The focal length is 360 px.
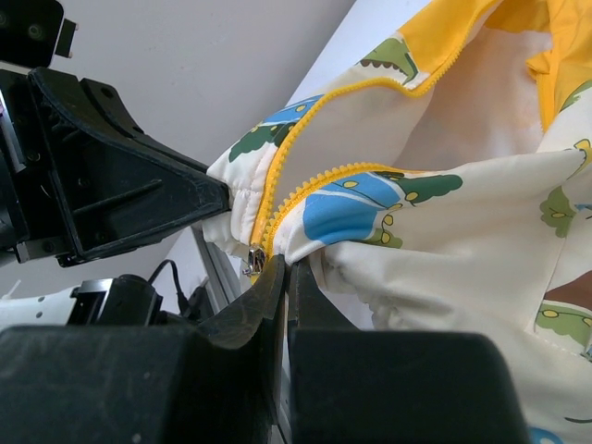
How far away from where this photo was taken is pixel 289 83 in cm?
65.1

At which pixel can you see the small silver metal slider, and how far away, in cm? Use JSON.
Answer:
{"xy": [254, 262], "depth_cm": 16.0}

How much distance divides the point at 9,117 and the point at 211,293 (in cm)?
35.2

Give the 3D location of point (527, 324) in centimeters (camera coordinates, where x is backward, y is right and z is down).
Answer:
(-16.2, 10.1, 4.7)

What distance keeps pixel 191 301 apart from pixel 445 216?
0.443 meters

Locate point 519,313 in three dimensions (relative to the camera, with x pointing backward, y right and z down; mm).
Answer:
(-163, 98, 43)

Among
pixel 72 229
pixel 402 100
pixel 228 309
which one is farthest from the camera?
pixel 402 100

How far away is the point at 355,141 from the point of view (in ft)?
0.641

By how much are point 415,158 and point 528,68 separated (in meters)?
0.103

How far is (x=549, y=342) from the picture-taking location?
15.7cm

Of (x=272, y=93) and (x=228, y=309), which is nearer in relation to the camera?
(x=228, y=309)

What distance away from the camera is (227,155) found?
17.9 centimetres

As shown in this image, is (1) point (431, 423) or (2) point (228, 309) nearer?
(1) point (431, 423)

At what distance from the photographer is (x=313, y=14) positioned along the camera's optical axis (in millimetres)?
624

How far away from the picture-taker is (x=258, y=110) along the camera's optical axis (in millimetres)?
648

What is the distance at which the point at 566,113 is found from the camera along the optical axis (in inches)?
7.83

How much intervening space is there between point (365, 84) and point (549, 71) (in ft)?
0.472

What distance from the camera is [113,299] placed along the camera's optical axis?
363 millimetres
